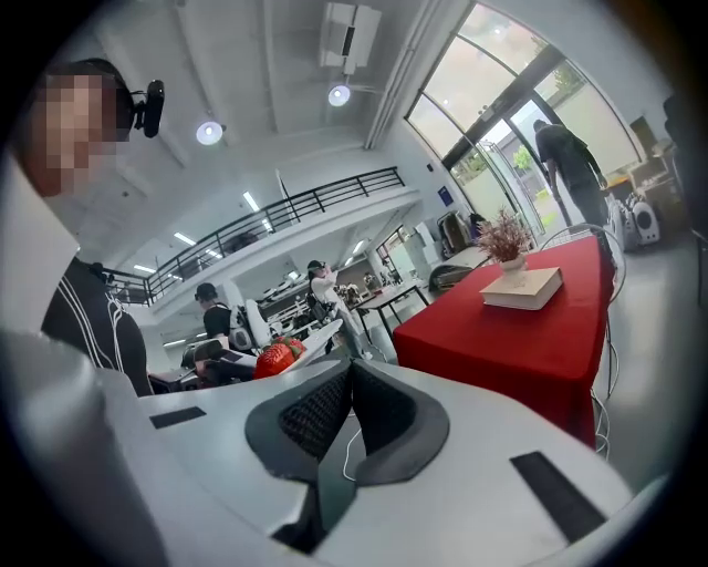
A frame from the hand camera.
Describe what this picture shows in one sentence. A wide-angle view past a gripper's jaws shows a bright, high-ceilinged workspace with several people, a red-covered table and large glass doors.
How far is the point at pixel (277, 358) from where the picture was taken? 17cm.
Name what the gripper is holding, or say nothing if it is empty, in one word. Nothing
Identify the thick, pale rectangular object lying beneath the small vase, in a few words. A thick book
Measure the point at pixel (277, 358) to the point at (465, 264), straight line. 313cm.
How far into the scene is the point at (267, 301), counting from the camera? 320cm.
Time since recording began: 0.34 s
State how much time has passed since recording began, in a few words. 0.34 seconds
